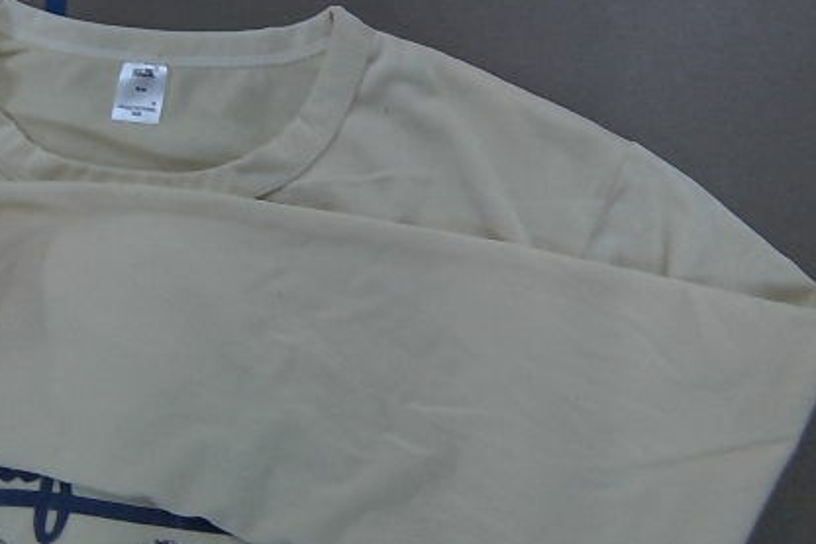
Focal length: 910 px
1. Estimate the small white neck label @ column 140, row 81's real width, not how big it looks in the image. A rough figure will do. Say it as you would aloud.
two centimetres
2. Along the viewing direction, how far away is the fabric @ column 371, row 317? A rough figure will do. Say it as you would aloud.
thirty-five centimetres
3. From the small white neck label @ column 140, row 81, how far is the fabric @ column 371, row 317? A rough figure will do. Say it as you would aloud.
fourteen centimetres
